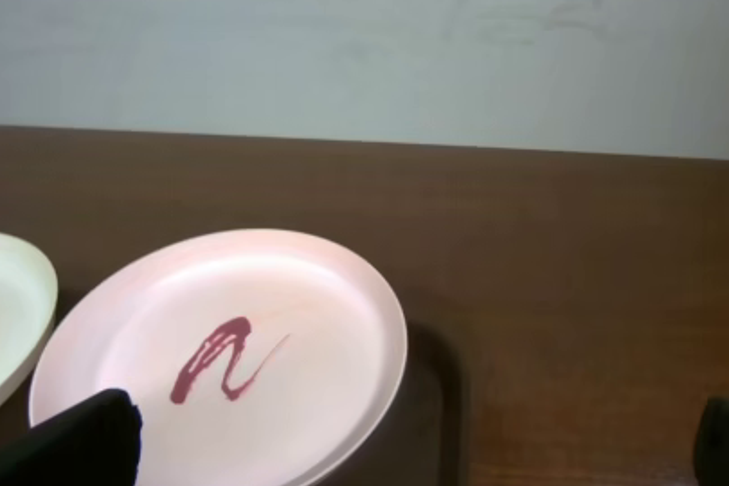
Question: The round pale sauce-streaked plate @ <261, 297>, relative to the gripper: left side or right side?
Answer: Left

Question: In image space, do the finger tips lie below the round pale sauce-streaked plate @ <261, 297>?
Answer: Yes

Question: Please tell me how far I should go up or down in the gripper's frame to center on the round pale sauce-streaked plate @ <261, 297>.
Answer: Down: 0.128 meters

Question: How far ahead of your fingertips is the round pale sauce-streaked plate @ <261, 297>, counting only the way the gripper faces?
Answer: About 0.232 meters

